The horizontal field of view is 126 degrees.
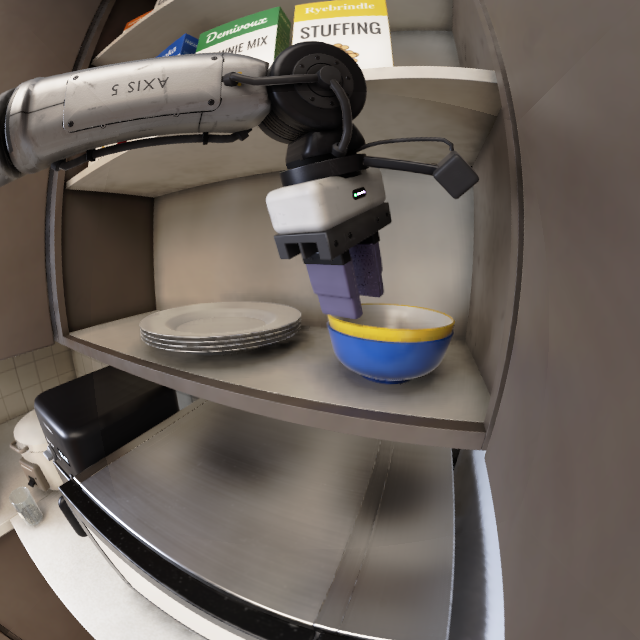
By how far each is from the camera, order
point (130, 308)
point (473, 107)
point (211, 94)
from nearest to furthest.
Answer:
point (211, 94) < point (473, 107) < point (130, 308)

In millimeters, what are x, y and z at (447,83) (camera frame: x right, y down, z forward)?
(119, -221, 191)

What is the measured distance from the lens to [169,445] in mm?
399

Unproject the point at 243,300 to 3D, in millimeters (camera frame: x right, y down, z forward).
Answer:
(-167, -42, 620)

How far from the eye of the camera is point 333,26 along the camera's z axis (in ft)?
0.749

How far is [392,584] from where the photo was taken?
19.2 centimetres

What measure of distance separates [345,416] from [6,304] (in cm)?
62.0

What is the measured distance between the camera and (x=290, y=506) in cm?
30.4

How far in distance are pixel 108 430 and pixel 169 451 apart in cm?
11.9

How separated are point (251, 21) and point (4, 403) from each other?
1.543 metres

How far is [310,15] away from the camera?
227 millimetres

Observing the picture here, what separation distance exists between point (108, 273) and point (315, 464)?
2.031 ft

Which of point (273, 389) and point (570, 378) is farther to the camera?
point (273, 389)

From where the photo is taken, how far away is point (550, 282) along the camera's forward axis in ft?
0.378

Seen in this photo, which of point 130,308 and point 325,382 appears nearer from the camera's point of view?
point 325,382

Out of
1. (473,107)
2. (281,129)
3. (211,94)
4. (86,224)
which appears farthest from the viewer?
(86,224)

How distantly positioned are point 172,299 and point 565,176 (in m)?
0.787

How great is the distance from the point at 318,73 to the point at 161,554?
444 millimetres

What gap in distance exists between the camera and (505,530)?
4.26 inches

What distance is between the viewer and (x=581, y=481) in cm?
6.1

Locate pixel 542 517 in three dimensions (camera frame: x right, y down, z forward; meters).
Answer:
(0.095, 0.084, 0.078)

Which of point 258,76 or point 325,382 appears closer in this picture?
point 258,76

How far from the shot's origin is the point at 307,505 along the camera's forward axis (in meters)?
0.307
